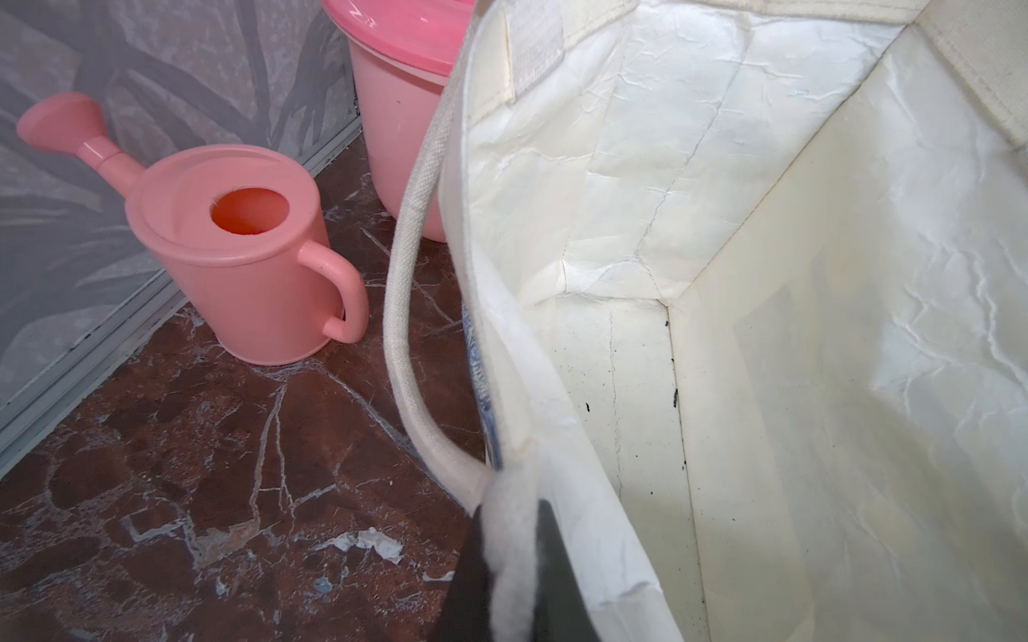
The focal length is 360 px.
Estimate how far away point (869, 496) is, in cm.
17.3
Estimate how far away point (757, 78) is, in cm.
18.8
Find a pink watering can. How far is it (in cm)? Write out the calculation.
Pixel: (223, 208)
Endpoints: (159, 258), (270, 151)
Size in pixels = sqrt((270 - 159)**2 + (258 - 151)**2) = 154 px
Real size ~ 9.1 cm
Distance from the camera = focal length * real size / size in pixels = 360 * 9.1 / 154 = 21.3 cm
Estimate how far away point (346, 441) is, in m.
0.269
